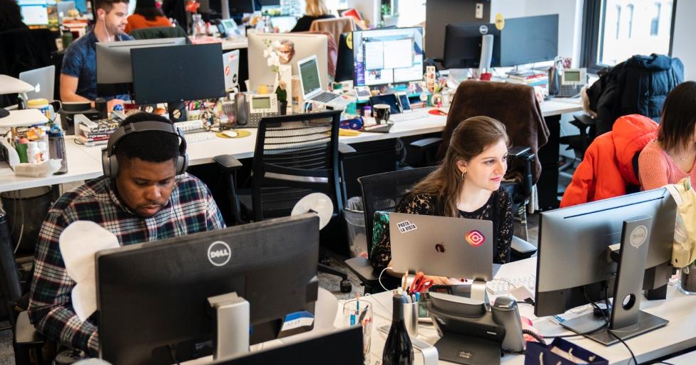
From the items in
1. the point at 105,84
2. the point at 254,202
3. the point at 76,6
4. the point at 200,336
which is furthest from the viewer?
the point at 76,6

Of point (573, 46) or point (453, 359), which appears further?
point (573, 46)

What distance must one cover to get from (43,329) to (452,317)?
1070 millimetres

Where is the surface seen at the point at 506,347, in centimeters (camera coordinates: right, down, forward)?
(42, 44, 206)

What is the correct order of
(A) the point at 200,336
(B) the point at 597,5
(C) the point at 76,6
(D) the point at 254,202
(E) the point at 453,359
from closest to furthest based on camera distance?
(A) the point at 200,336 → (E) the point at 453,359 → (D) the point at 254,202 → (B) the point at 597,5 → (C) the point at 76,6

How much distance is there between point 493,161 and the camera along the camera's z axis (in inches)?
104

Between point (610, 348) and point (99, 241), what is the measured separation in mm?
1404

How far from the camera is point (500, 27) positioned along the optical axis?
535 cm

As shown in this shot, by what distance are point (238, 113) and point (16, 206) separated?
1.30 metres

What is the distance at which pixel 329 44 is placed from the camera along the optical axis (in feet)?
19.1

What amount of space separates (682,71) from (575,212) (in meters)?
3.30

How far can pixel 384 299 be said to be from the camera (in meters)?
2.38

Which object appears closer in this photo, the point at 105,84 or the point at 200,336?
the point at 200,336

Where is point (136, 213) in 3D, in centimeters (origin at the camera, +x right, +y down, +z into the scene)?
(-58, 8, 213)

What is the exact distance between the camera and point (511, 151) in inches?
157

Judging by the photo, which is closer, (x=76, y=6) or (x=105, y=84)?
(x=105, y=84)

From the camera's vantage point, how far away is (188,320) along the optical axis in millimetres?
1542

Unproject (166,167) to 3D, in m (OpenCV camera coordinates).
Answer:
(-0.48, -0.04, 2.06)

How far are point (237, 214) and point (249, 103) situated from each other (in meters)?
0.95

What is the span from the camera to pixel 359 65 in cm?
482

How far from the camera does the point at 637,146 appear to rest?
10.4ft

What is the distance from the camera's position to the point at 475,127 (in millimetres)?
2684

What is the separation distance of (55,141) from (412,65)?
2390 millimetres
